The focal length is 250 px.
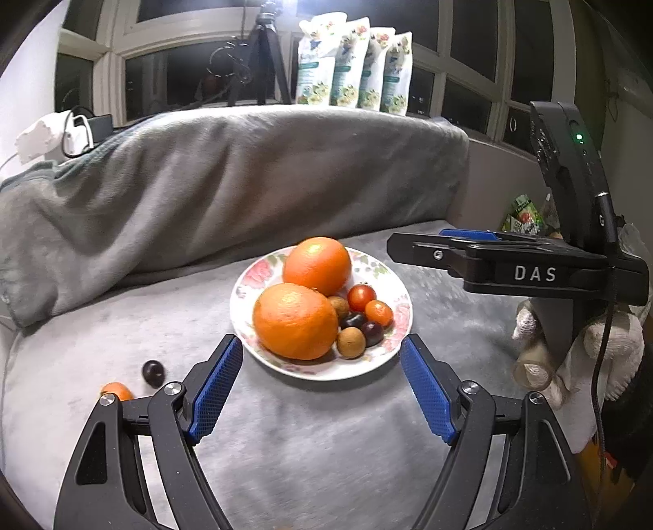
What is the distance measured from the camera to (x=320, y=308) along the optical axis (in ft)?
0.610

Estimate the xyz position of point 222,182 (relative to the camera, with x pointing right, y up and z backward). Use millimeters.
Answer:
(-112, 101, -256)

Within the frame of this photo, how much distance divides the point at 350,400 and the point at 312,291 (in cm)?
9.7

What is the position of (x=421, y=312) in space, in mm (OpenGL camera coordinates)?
(115, -48, -270)

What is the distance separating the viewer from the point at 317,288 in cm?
23.9

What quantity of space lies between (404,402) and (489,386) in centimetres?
9.4

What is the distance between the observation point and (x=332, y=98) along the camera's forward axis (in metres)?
0.426

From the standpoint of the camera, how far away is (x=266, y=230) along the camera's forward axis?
32.2 centimetres

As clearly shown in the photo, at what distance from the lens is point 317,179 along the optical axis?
308 millimetres

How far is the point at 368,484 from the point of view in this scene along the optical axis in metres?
0.129

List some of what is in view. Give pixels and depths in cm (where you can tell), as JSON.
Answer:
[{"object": "plate", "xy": [318, 373], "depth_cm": 18.1}, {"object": "grey cushion", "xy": [309, 449], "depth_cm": 15.3}, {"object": "kumquat", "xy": [115, 391]}, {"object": "dark grape", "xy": [154, 372], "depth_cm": 17.3}]

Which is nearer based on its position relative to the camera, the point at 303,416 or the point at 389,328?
the point at 303,416

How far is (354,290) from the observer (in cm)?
25.6

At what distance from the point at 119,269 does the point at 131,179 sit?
0.361 feet

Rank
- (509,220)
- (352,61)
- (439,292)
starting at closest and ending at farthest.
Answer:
(439,292)
(352,61)
(509,220)

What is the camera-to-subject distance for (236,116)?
227mm

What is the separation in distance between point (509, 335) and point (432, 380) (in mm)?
246

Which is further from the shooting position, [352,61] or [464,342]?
[352,61]
